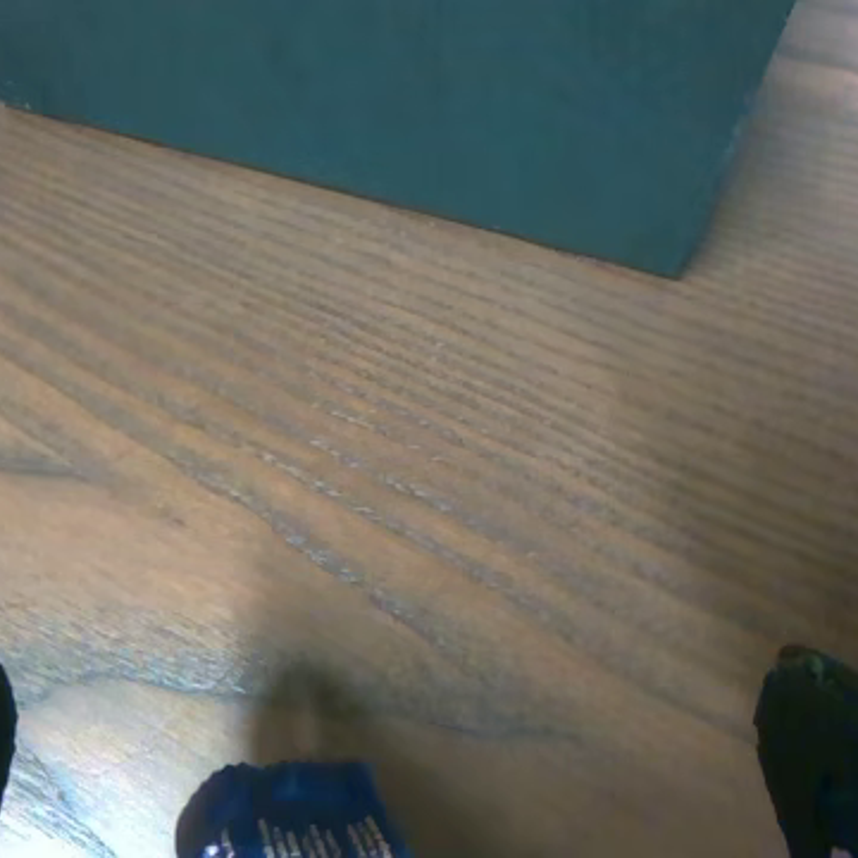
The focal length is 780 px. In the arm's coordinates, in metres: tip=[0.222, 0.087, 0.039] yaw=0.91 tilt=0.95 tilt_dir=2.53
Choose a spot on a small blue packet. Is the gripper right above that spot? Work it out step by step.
Small blue packet: at (294, 809)
Going straight down, the gripper lands at: (398, 759)
Error right in the image ≈ -0.015 m
Error up in the image ≈ -0.009 m
Image right, in the arm's axes = (cos(yaw), sin(yaw)) = (cos(0.91), sin(0.91)) = (0.614, 0.790)
Image up, in the arm's axes = (-sin(yaw), cos(yaw)) = (-0.790, 0.614)
Move = error right × image right + error up × image up = -0.015 × (0.614, 0.790) + (-0.009) × (-0.790, 0.614) = (-0.002, -0.017) m
Goal = tip + move = (0.222, 0.087) + (-0.002, -0.017) = (0.220, 0.070) m
Length of the move = √((-0.002)² + (-0.017)²) = 0.017 m
Lined up (within 0.02 m)? 0.017 < 0.02, so yes
